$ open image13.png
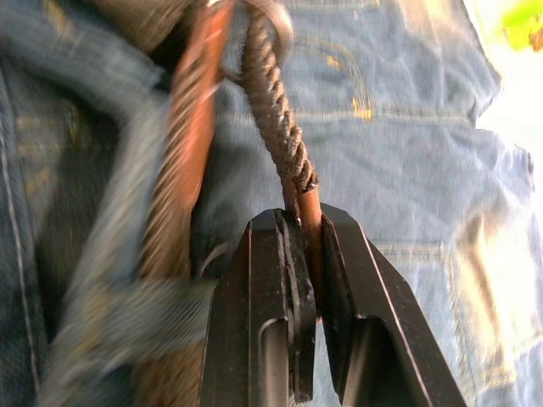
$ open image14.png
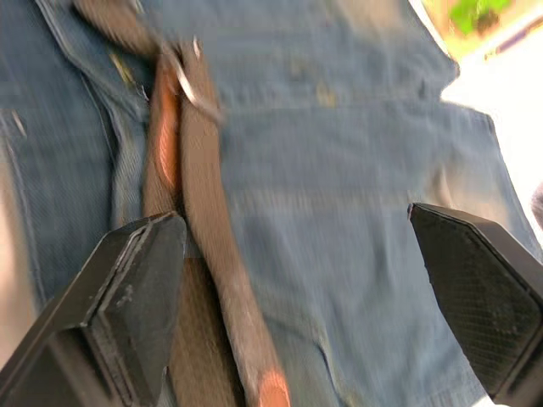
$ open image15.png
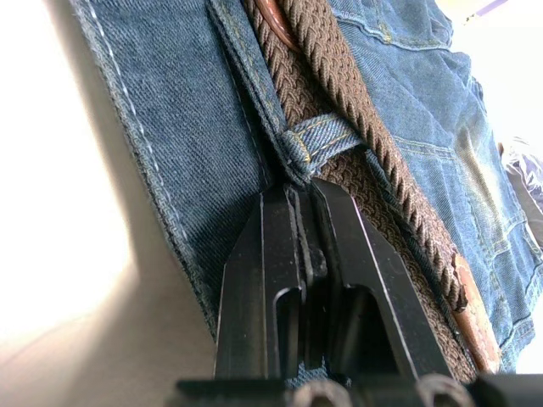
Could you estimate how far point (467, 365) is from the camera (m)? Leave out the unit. 0.095
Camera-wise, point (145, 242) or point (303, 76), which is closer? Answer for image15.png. point (145, 242)
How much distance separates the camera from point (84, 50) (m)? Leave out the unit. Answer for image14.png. 0.175
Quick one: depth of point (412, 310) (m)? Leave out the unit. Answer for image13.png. 0.061
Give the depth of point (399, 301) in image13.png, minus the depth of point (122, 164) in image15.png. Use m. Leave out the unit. -0.022
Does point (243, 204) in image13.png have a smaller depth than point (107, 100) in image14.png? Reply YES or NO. YES.
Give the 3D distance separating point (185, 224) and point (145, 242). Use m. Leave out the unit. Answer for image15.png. 0.011
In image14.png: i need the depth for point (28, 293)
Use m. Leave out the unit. 0.132
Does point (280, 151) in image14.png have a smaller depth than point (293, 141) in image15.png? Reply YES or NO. NO.
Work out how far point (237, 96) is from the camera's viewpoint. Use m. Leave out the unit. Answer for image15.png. 0.101
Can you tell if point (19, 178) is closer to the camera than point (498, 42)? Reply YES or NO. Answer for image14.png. YES.
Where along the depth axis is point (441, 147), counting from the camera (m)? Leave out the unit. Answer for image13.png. 0.235
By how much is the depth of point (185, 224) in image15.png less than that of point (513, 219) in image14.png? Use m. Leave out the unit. 0.329
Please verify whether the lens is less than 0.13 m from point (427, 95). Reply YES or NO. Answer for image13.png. NO.
